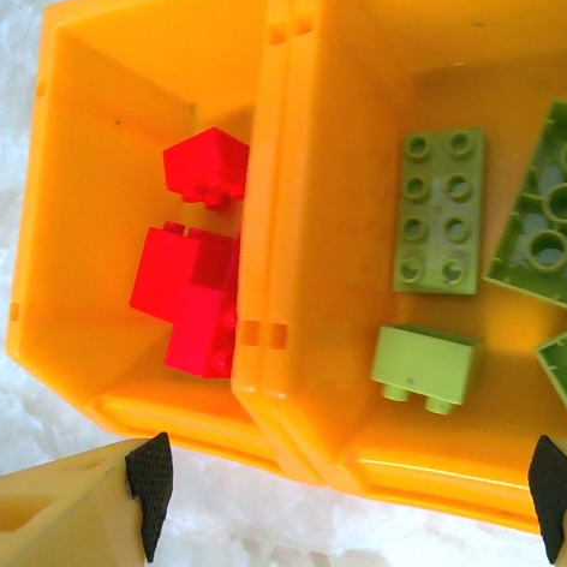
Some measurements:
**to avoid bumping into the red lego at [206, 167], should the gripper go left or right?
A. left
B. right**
B

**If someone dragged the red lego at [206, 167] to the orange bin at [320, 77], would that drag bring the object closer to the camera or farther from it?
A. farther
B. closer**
B

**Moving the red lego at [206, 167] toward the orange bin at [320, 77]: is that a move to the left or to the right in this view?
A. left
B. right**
B

